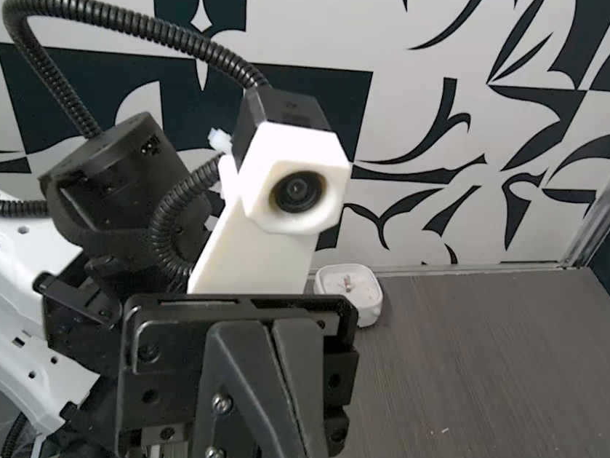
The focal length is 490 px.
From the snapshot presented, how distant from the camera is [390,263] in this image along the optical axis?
0.865 m

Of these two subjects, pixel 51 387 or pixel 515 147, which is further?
pixel 515 147

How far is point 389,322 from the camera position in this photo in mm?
707

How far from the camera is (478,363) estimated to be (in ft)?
2.213

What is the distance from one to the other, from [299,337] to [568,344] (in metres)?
0.680

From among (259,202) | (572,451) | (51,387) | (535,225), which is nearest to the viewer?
(259,202)

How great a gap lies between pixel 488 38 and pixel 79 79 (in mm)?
504

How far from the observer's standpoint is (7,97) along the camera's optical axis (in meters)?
0.596

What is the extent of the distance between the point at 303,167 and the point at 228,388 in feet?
0.254

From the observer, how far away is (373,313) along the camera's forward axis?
2.220 feet

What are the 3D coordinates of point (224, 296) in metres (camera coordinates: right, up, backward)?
(-0.033, -0.027, -0.210)

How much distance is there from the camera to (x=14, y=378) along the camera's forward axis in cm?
40.3

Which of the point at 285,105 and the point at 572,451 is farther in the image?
the point at 572,451

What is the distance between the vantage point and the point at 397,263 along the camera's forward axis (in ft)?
2.848

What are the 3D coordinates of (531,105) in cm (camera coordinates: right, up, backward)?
(33.4, 16.8, -69.1)

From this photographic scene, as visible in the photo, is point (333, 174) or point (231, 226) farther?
point (231, 226)

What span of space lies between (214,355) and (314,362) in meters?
0.037

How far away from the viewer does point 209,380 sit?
185 millimetres

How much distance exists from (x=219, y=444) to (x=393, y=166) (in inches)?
23.35

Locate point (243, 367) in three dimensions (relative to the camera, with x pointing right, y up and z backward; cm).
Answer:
(-2.1, -4.5, -17.3)

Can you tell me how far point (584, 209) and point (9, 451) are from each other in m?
0.898

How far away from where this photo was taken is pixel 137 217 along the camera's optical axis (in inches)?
9.75

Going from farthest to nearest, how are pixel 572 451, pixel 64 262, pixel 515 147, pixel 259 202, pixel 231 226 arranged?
1. pixel 515 147
2. pixel 572 451
3. pixel 64 262
4. pixel 231 226
5. pixel 259 202
